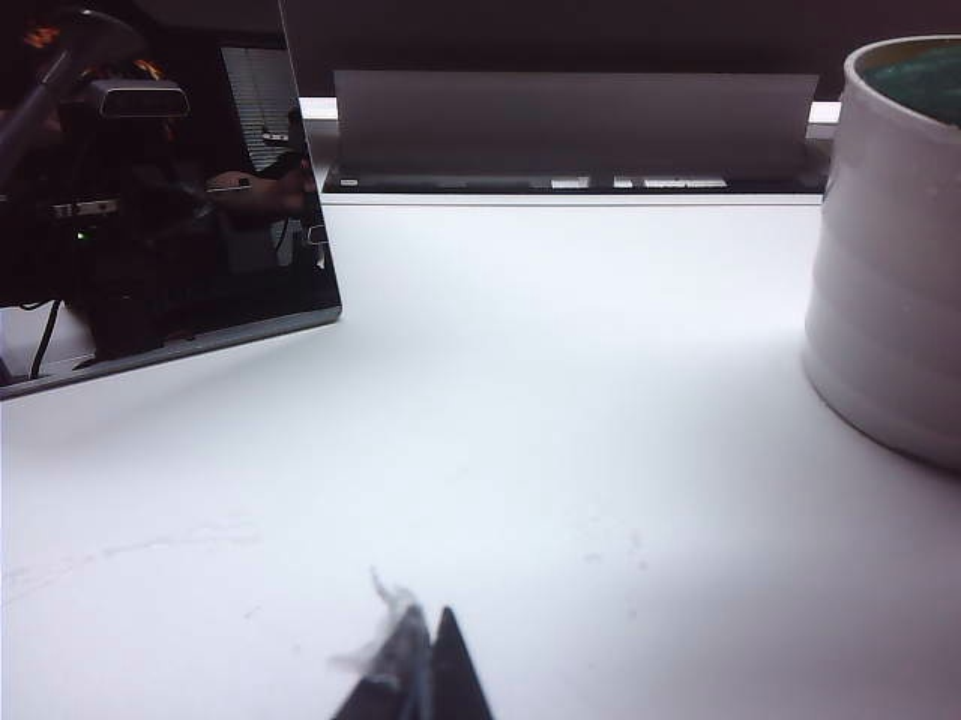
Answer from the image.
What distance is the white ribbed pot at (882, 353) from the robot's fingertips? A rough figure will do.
24 centimetres
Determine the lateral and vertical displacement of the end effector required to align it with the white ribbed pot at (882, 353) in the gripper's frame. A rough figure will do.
right 16 centimetres / down 5 centimetres
